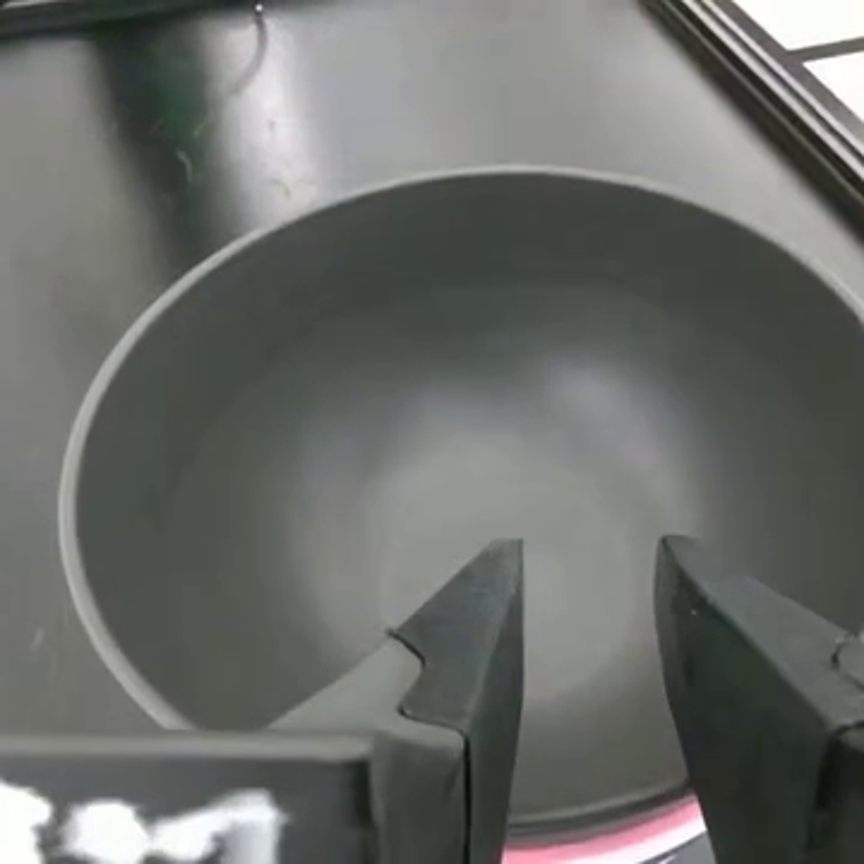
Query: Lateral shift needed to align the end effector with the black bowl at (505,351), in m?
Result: About 0.012 m left, I think.
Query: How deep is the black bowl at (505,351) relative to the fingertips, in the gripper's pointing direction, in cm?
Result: 9.3 cm.
